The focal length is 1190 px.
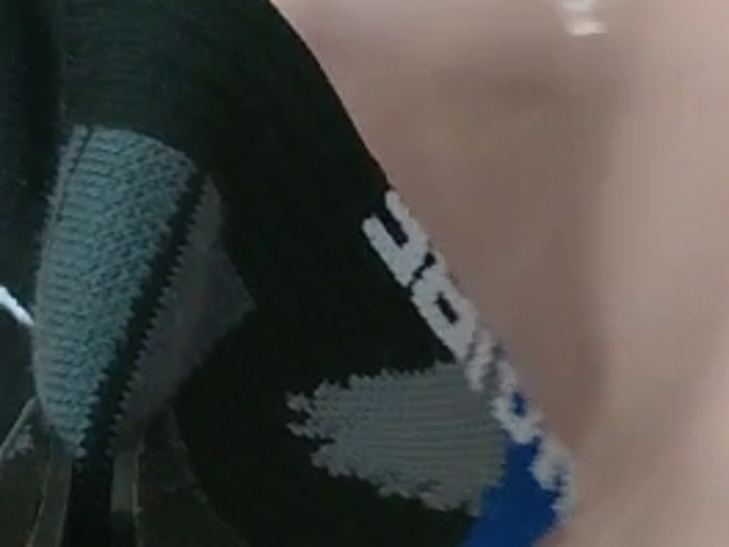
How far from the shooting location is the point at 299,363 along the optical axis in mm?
144

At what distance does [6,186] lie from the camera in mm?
139

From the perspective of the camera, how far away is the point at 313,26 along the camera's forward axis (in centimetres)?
21.8

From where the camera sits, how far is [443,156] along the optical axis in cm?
21.2

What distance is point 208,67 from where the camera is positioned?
128 millimetres

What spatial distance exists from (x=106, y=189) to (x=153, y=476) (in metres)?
0.029

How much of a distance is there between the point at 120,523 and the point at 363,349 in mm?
53

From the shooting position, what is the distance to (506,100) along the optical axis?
208 mm

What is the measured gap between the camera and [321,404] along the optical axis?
5.80 inches

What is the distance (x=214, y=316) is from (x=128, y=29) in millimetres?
33

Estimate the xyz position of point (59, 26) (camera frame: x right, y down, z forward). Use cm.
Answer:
(-3.6, -2.9, 13.7)

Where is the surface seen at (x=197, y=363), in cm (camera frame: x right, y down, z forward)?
(-2.0, 1.0, 13.5)

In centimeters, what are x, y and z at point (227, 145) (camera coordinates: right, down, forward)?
(-1.5, -1.4, 12.9)

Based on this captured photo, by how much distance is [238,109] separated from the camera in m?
0.130

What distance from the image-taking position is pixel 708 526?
19.9cm

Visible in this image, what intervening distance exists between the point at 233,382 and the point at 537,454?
51 millimetres

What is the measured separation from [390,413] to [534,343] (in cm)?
6.0

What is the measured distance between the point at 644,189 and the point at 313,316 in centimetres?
8.0
